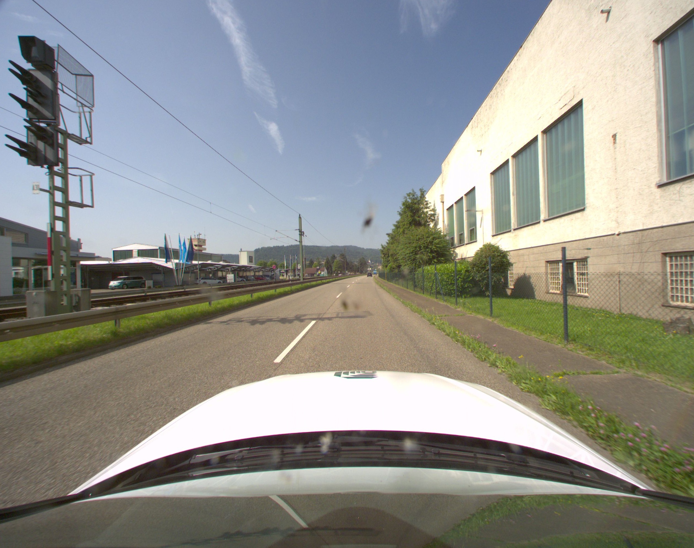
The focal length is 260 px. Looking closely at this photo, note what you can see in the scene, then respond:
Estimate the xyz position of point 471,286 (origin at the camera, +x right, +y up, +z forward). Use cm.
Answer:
(580, -67, 1255)

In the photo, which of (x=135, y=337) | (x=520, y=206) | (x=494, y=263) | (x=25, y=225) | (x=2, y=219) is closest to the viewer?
(x=135, y=337)

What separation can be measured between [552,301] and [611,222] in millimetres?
3553

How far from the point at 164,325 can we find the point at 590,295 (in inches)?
544

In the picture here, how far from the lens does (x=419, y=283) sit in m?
18.8

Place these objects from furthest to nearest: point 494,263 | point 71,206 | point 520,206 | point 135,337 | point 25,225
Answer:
1. point 25,225
2. point 520,206
3. point 494,263
4. point 71,206
5. point 135,337

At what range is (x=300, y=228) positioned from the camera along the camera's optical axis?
120 ft

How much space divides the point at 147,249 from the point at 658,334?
2761 inches

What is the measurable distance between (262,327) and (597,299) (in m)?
11.2

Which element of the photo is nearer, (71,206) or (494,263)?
(71,206)

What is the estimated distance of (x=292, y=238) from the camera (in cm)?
3664

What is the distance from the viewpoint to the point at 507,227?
48.8 feet

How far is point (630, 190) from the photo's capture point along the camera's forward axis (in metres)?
7.78

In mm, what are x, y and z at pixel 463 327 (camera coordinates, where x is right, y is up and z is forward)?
(2834, -1386, 6611)

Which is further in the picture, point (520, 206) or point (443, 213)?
point (443, 213)

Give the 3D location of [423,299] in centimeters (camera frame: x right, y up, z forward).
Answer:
(371, -137, 1345)

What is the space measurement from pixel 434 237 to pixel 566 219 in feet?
33.1

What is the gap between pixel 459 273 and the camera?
12.6 meters

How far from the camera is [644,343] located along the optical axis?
4.60 metres

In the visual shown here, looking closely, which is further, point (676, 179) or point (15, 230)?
point (15, 230)

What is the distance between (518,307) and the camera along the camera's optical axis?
30.2ft

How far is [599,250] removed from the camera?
8834 millimetres

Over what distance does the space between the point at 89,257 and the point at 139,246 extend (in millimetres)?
34996
